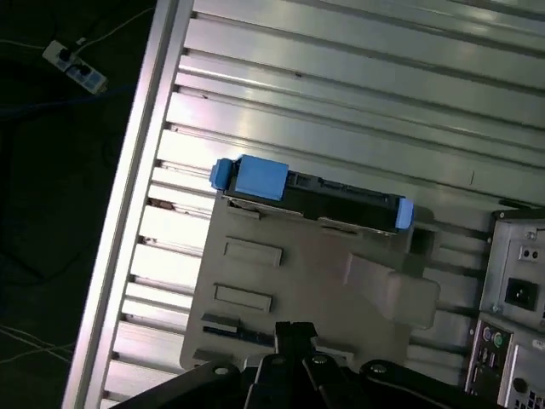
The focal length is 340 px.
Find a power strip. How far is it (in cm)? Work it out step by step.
Pixel: (94, 81)
Endpoints: (47, 47), (104, 89)
Apparent size = sqrt((104 - 47)^2 + (89 - 47)^2) = 71 px
Real size ≈ 24.0 cm
Distance = focal length * real size / apparent size = 340 * 24.0 / 71 = 114.9 cm
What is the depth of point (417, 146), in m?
0.35
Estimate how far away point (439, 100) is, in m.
0.35
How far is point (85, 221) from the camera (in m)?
1.15
